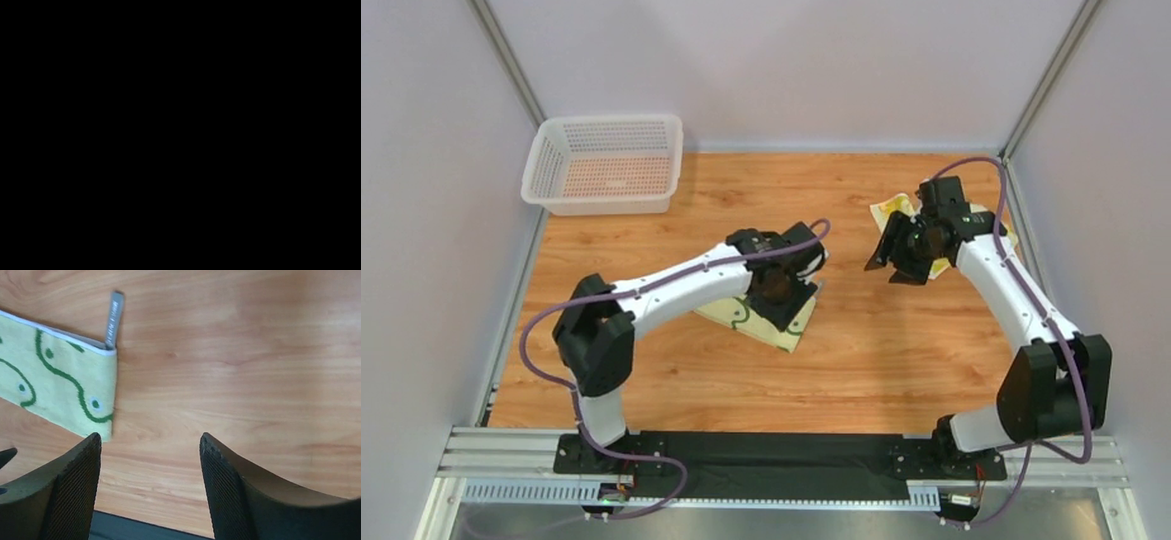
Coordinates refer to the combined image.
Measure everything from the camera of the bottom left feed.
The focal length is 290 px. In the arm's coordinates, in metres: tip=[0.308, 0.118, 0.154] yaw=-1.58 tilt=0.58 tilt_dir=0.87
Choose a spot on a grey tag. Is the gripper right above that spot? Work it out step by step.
Grey tag: pixel (113, 317)
Spot straight below the gripper: (220, 358)
Gap right in the picture: about -0.108 m
Gap up in the picture: about 0.026 m
Picture right, in the arm's axes = (cos(yaw), sin(yaw)) = (cos(-1.58), sin(-1.58)) = (-0.009, -1.000)
Picture up, in the arm's axes = (-sin(yaw), cos(yaw)) = (1.000, -0.009)
Move = gap right * picture right + gap up * picture up = -0.108 * (-0.009, -1.000) + 0.026 * (1.000, -0.009) = (0.027, 0.108) m
Goal = tip + move = (0.308, 0.118) + (0.027, 0.108) = (0.335, 0.226) m
Length of the move = sqrt(0.027^2 + 0.108^2) = 0.111 m
Lined up (within 0.02 m)? 0.111 >= 0.02, so no
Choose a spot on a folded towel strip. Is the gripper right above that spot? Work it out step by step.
Folded towel strip: pixel (42, 373)
Spot straight below the gripper: (220, 358)
Gap right in the picture: about -0.207 m
Gap up in the picture: about -0.047 m
Picture right, in the arm's axes = (cos(yaw), sin(yaw)) = (cos(-1.58), sin(-1.58)) = (-0.009, -1.000)
Picture up, in the arm's axes = (-sin(yaw), cos(yaw)) = (1.000, -0.009)
Move = gap right * picture right + gap up * picture up = -0.207 * (-0.009, -1.000) + (-0.047) * (1.000, -0.009) = (-0.045, 0.207) m
Goal = tip + move = (0.308, 0.118) + (-0.045, 0.207) = (0.263, 0.325) m
Length of the move = sqrt((-0.045)^2 + 0.207^2) = 0.212 m
Lined up (within 0.02 m)? 0.212 >= 0.02, so no
